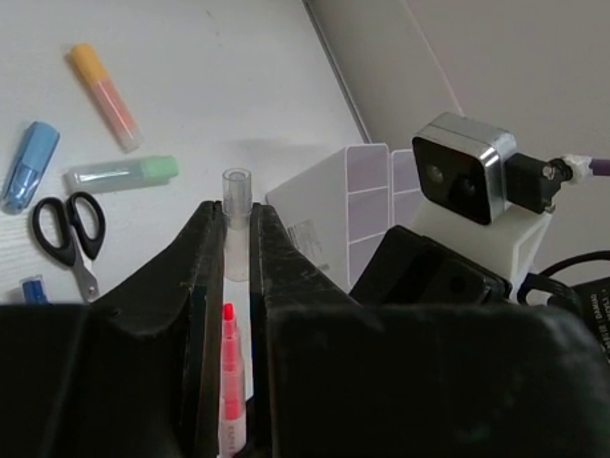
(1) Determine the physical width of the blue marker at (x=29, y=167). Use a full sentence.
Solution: From the image, the width of the blue marker at (x=29, y=167) is estimated at 1.1 inches.
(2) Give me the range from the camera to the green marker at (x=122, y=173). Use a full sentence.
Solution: The estimated depth of the green marker at (x=122, y=173) from the camera is 19.7 inches.
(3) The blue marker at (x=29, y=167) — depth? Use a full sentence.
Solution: The camera's distance to the blue marker at (x=29, y=167) comes out to 17.2 inches.
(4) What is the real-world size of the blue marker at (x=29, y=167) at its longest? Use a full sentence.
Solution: Along its longest axis, the blue marker at (x=29, y=167) measures 3.4 inches.
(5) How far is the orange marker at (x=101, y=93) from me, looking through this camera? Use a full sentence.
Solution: The estimated depth of the orange marker at (x=101, y=93) from the camera is 20.6 inches.
